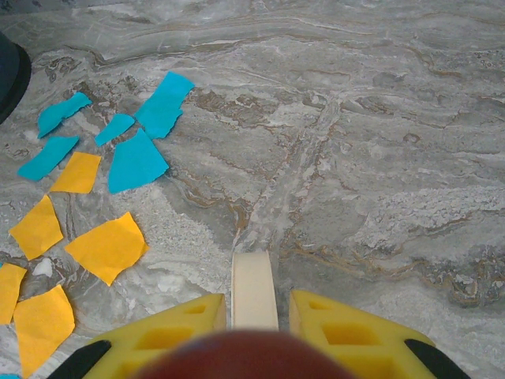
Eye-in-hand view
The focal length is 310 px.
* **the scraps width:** 2.4 in
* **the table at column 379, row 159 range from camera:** 11.4 in
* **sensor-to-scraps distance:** 11.7 in
